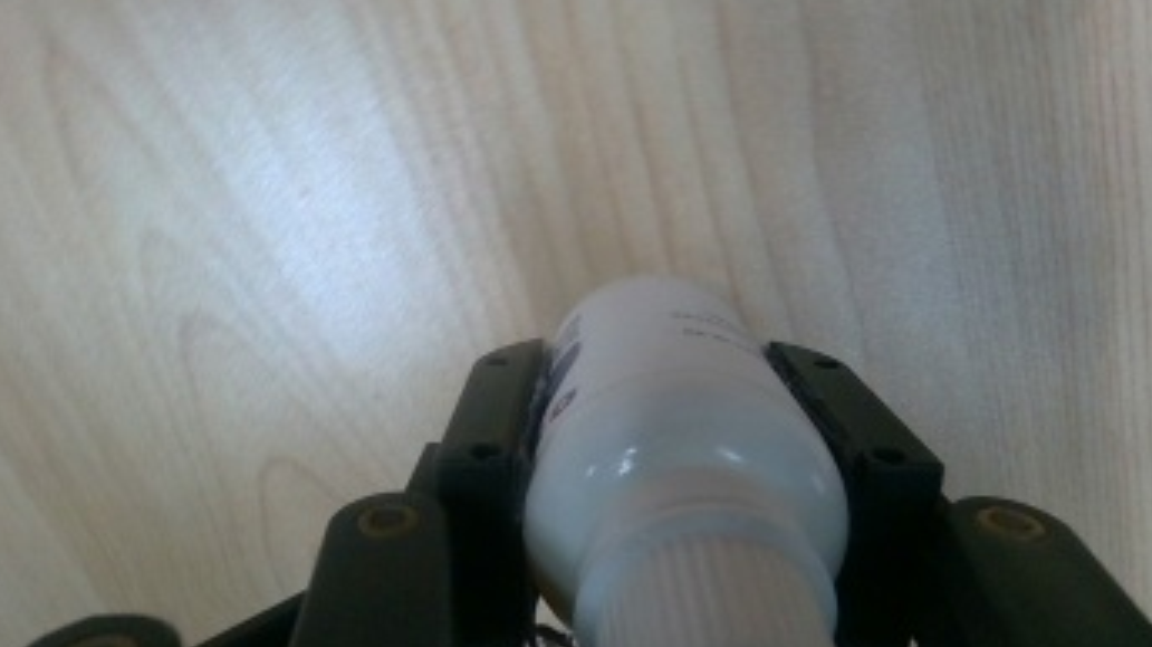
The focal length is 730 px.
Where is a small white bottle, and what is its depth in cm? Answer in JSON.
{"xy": [684, 511], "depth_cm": 6.5}
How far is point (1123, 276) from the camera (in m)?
0.13
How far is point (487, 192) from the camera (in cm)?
12.2
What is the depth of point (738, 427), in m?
0.07
